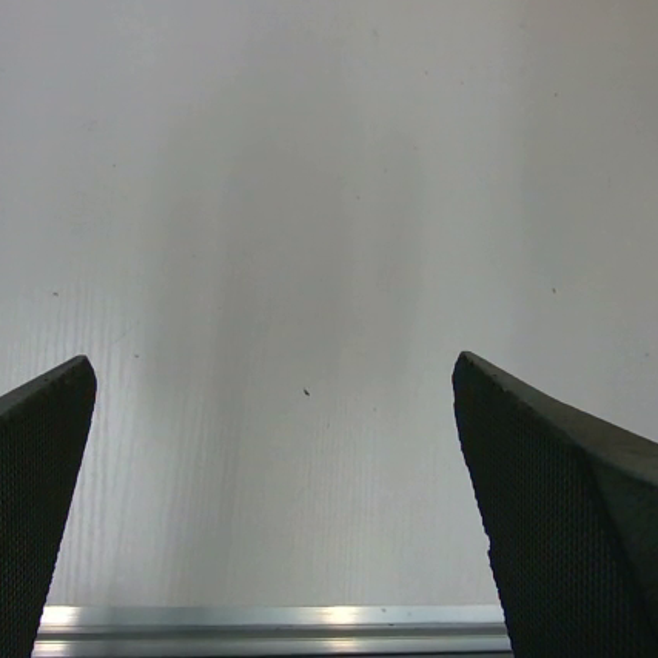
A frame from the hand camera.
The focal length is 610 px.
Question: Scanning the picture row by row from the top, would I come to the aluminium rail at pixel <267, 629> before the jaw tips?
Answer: no

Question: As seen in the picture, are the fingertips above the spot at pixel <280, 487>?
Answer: yes

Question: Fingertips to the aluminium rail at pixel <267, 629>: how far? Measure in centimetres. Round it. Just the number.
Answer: 28

